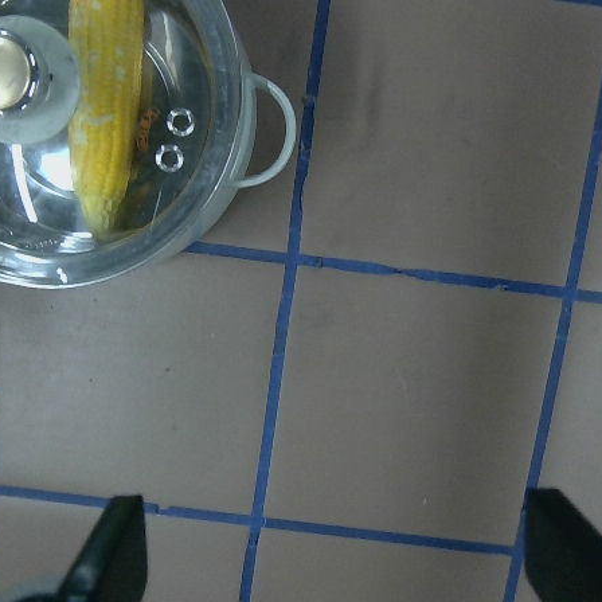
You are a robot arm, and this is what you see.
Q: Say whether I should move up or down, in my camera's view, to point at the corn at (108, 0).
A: up
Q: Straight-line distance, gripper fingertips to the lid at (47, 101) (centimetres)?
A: around 27.6 cm
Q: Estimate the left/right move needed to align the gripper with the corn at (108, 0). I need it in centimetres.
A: left 12.7 cm
